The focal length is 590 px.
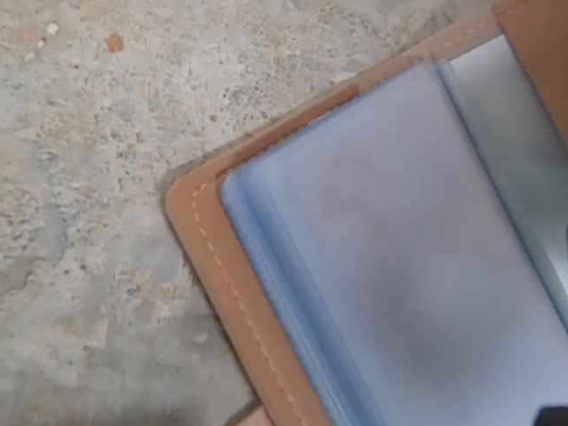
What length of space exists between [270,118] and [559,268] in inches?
3.05

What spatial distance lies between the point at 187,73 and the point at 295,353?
5.3 centimetres

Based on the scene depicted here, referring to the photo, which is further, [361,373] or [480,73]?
[480,73]

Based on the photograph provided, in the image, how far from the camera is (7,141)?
89 millimetres

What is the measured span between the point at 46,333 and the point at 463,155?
97 millimetres

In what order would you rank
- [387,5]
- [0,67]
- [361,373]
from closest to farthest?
1. [0,67]
2. [361,373]
3. [387,5]

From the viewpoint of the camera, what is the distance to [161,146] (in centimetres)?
10.4

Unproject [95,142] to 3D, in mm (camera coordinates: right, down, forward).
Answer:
(-33, -11, 97)

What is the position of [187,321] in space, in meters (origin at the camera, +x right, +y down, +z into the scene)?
(-0.017, 0.017, 0.102)

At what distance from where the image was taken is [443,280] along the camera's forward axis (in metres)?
0.13

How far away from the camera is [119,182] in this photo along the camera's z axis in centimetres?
9.9

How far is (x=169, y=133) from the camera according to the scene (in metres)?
0.11

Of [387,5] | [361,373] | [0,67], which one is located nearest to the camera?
[0,67]

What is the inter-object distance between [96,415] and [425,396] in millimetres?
64

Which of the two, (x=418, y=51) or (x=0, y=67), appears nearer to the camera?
(x=0, y=67)

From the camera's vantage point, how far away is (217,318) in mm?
105

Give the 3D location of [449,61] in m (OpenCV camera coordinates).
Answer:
(0.039, -0.035, 0.148)

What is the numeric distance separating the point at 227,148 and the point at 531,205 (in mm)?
78

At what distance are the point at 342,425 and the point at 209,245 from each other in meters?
0.04

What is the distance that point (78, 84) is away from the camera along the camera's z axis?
3.82 inches

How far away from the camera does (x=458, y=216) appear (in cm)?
13.5

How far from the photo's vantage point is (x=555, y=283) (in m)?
0.15
